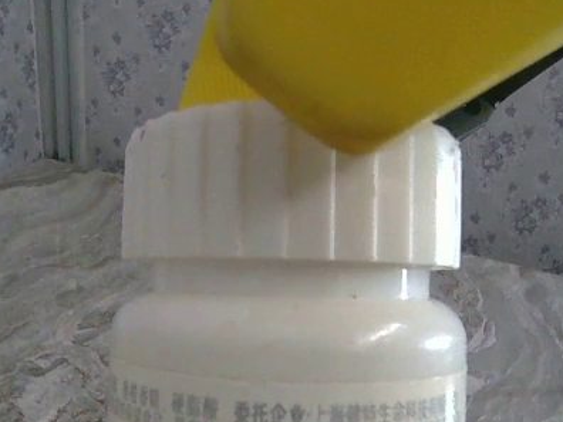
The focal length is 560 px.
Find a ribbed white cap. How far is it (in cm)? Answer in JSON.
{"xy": [228, 181], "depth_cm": 5.3}
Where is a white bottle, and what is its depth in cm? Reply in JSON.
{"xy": [285, 391], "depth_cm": 5.0}
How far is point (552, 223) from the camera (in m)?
0.644
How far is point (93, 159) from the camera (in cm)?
75.6
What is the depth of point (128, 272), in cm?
48.7
